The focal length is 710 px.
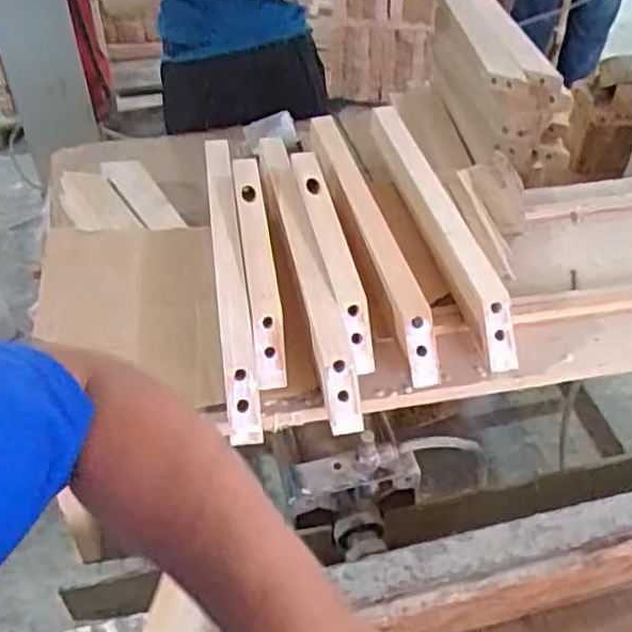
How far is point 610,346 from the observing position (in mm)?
750

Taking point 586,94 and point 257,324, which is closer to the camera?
point 257,324

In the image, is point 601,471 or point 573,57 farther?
point 573,57

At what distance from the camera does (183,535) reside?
0.333m

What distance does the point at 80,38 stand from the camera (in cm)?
188.7

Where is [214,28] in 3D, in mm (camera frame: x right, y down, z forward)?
(-200, -565, 1392)

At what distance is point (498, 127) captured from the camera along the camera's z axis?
4.088 ft

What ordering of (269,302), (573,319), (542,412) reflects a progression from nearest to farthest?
(269,302)
(573,319)
(542,412)

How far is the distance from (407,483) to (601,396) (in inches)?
53.34

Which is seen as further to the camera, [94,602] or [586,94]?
[586,94]

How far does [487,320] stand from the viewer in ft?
2.302

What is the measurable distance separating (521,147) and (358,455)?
30.46 inches

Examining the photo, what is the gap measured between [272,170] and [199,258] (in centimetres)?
16.5

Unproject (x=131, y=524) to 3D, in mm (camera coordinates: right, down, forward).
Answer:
(-91, 103, 352)

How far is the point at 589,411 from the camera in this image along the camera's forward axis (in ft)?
6.168

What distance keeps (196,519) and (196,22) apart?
4.100ft

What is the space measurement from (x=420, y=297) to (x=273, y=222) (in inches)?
8.27

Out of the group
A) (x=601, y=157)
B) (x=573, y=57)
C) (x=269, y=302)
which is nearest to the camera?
(x=269, y=302)

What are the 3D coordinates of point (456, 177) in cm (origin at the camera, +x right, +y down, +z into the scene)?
(18.5, -18.2, 93.5)

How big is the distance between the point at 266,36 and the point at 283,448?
1.002 meters

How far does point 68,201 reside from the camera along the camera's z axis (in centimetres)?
129.4

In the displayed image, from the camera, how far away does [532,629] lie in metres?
0.721

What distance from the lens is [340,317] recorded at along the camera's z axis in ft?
2.267
